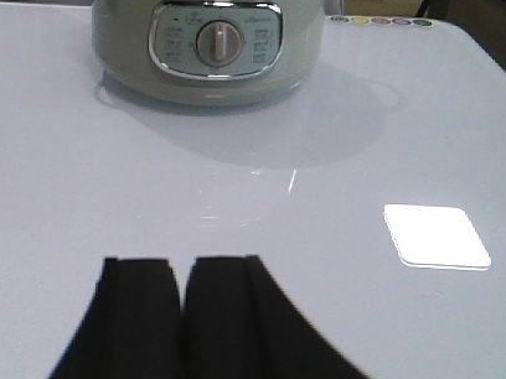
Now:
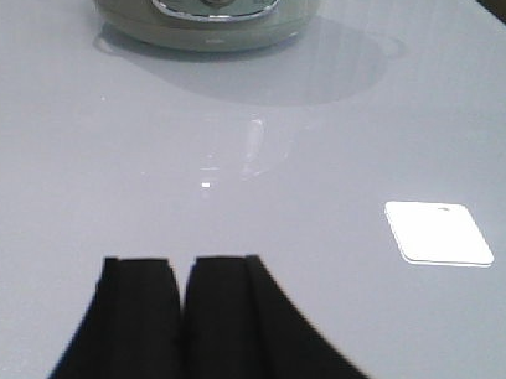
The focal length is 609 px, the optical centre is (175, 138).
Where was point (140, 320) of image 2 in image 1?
on the gripper
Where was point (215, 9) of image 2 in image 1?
[214, 69]
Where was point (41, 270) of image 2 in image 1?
[41, 366]
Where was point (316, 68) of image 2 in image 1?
[316, 123]
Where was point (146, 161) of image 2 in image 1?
[146, 235]
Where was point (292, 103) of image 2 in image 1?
[291, 164]
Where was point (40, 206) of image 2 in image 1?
[40, 289]
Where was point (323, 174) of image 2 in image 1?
[321, 250]
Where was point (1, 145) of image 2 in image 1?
[2, 216]
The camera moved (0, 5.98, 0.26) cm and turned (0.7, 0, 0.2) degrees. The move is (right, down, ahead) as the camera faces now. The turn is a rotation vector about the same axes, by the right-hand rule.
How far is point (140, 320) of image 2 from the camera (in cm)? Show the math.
In image 1: it moves with the camera, so can't triangulate
Depth by eye ≈ 9.6 cm
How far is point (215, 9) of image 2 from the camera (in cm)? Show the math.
In image 1: (214, 69)
Lens distortion: small
With the camera's turn undone = (214, 69) rotated by (-0.7, 0, -0.2) degrees = (214, 76)
Disparity in y = 76 − 9 = 67 px
Pixels from centre = 76 − 138 = -62 px
Depth = (focal length × move down − pixels from centre × move ahead) ÷ disparity = (609 × 5.98 − (-62) × 0.26) ÷ 67 = (3641.82 − (-16.12)) ÷ 67 = 3657.94 ÷ 67 = 54.6 cm
